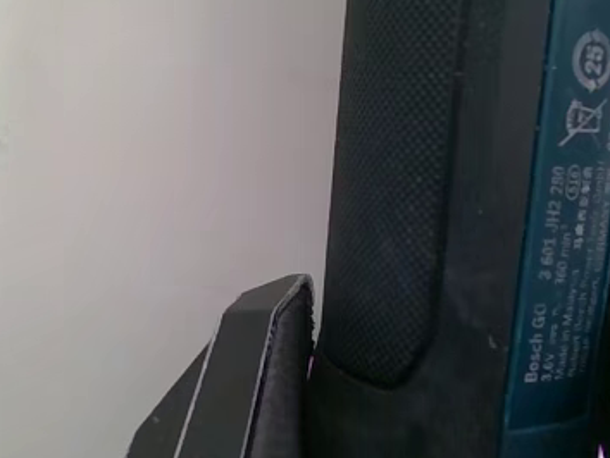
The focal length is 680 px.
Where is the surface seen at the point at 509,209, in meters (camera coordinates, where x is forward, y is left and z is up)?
(0.066, -0.021, 0.002)

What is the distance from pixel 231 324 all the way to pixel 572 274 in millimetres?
39

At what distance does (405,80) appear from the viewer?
71 millimetres

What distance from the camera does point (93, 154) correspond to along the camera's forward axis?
0.111 meters

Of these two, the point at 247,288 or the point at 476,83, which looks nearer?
the point at 476,83

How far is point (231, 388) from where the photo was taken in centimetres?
6.9

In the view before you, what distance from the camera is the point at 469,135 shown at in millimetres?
67

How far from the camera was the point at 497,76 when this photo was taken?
0.065 metres

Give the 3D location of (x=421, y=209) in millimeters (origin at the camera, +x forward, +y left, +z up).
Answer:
(70, -12, 2)

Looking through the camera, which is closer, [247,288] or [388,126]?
[388,126]

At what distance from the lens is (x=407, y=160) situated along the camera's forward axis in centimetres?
7.1

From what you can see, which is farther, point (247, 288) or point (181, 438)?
point (247, 288)

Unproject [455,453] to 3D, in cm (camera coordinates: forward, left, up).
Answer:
(7.1, -1.6, -2.5)

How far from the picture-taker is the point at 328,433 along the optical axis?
80mm

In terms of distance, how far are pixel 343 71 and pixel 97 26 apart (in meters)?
0.048

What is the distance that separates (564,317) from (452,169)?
0.020m

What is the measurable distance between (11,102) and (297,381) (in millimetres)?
67

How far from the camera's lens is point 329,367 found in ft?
0.267

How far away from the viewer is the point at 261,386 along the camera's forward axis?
0.069 m
